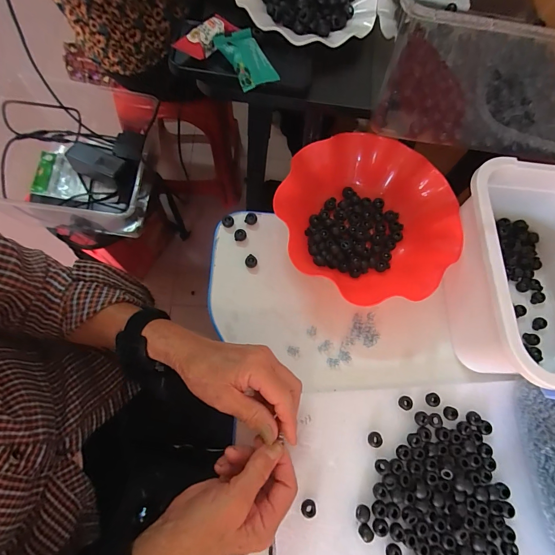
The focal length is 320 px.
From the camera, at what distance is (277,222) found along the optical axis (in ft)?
1.487

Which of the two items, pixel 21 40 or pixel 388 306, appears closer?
pixel 388 306

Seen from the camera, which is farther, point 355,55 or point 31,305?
point 355,55

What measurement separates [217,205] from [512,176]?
86.2 centimetres

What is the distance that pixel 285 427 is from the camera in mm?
303

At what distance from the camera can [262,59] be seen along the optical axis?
378mm

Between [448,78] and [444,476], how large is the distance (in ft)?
1.547

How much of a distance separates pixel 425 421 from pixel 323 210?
290mm

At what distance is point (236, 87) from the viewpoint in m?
0.392

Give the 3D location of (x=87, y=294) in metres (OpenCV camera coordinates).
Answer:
(-0.203, 0.018, 0.355)

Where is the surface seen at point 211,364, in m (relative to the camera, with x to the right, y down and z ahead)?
(-0.060, 0.080, 0.301)

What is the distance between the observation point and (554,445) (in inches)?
12.76

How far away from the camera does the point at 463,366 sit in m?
0.403

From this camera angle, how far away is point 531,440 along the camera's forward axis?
1.137 ft

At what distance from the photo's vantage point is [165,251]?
1.111 metres

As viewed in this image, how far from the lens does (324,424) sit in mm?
360

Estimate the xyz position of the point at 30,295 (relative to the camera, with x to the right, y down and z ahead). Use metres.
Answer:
(-0.246, 0.018, 0.332)

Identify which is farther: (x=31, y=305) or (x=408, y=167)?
(x=408, y=167)

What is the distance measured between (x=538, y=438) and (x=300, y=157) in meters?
0.422

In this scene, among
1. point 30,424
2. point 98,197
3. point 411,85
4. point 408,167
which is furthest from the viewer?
point 98,197

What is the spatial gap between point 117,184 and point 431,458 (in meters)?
0.805

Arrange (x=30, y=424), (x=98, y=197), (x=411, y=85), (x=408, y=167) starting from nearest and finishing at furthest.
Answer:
(x=30, y=424) → (x=411, y=85) → (x=408, y=167) → (x=98, y=197)

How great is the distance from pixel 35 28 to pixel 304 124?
2.444 ft
